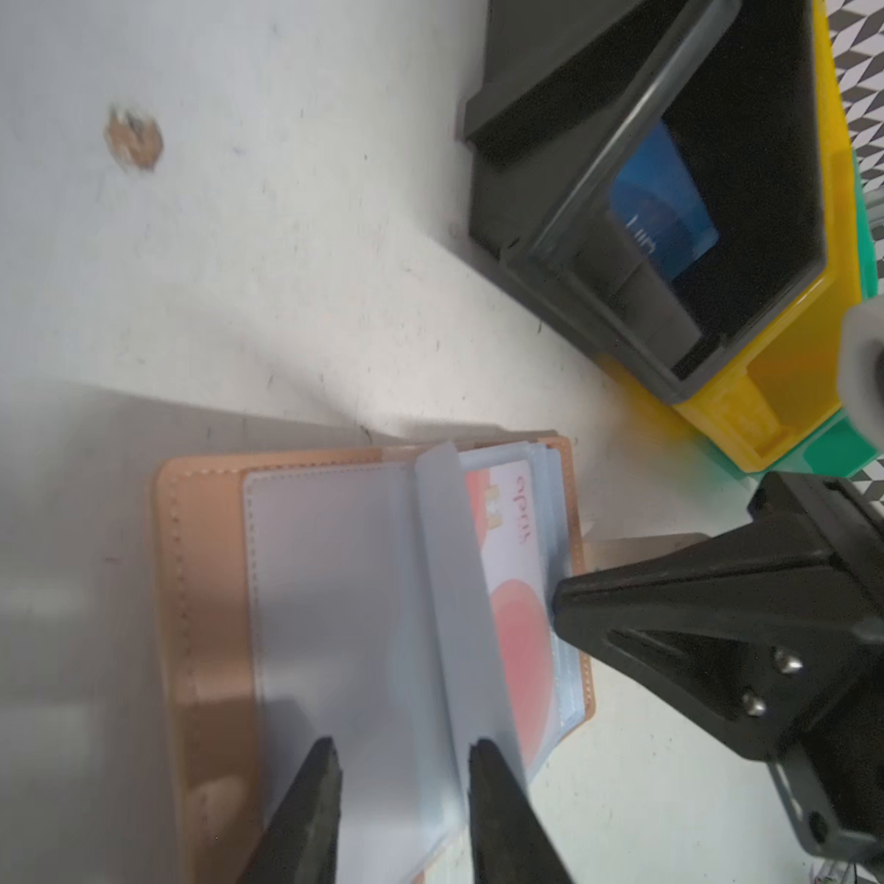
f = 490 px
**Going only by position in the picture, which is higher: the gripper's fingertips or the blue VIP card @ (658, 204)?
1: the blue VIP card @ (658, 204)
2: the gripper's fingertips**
1: the blue VIP card @ (658, 204)

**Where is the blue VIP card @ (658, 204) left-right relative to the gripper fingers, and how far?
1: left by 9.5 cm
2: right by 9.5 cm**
2: right by 9.5 cm

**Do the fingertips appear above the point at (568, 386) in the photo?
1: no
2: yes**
1: no

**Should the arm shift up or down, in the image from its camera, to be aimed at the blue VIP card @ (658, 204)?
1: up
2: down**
1: up

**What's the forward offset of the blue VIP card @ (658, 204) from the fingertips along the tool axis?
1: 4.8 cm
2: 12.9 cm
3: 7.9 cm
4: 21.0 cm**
2: 12.9 cm

